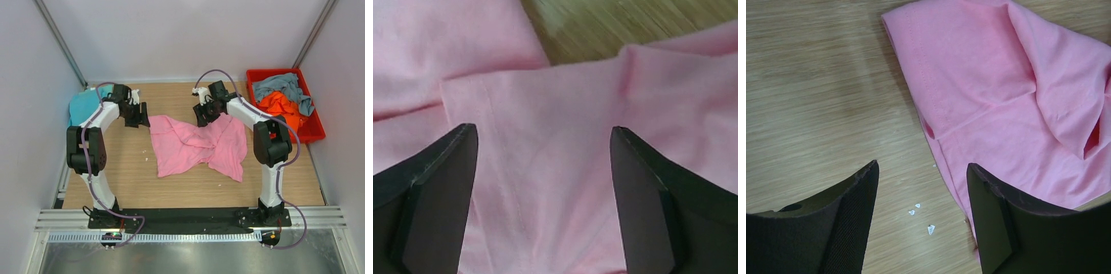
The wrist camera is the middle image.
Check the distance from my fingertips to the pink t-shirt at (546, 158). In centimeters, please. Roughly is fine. 5
